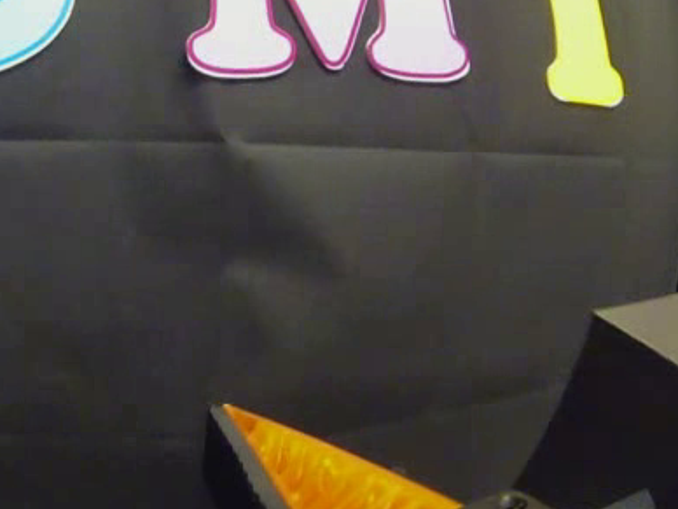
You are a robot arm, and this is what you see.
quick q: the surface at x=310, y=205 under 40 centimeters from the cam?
no

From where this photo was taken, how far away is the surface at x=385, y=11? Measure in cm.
The camera is 61.2 centimeters from the surface at x=385, y=11.

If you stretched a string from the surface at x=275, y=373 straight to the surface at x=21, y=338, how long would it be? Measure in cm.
It comes to 28.5 centimeters.

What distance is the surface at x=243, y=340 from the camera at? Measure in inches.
I'd say 24.4 inches.

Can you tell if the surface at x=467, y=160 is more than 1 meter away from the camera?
no

